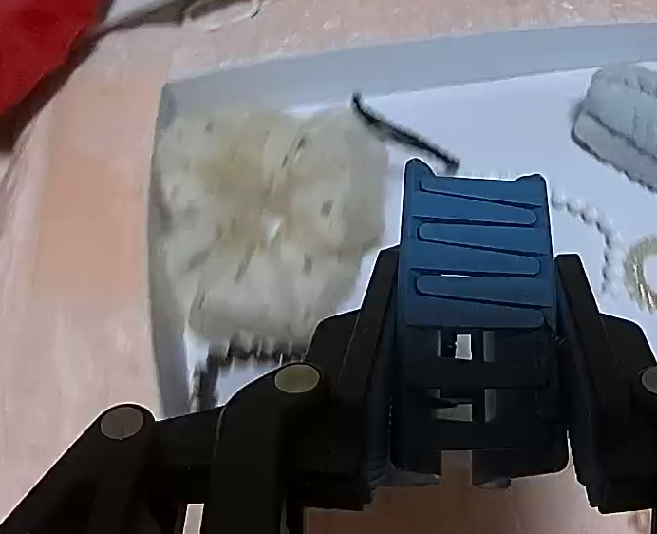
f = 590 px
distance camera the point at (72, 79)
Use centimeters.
32.1 cm

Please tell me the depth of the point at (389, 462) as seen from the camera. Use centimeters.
9.8 cm

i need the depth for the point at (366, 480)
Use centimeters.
7.8 cm

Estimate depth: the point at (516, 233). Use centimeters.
10.8 cm

